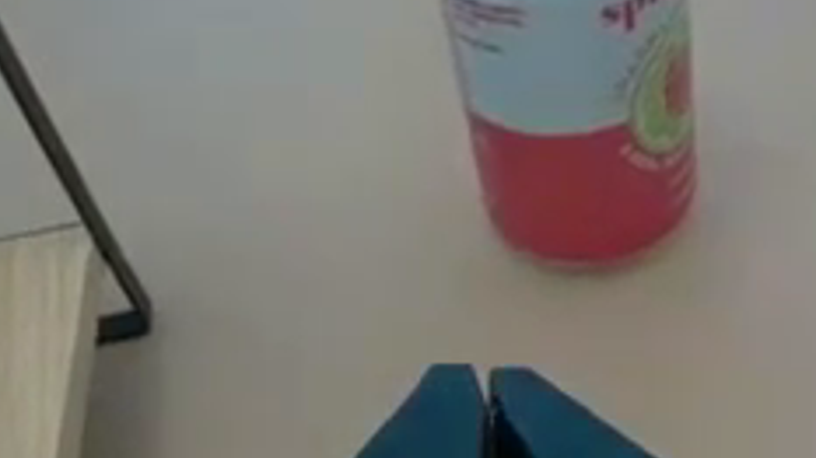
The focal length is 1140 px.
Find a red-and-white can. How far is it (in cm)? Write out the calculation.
Location: (569, 26)
Endpoints: (446, 37), (691, 26)
Size in the image = sqrt((691 - 446)**2 + (37 - 26)**2) = 245 px
True size ~ 6.4 cm
Depth = focal length * true size / size in the image = 1140 * 6.4 / 245 = 29.8 cm
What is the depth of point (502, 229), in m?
0.35
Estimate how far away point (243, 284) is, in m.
0.37
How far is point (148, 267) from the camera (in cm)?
38.8
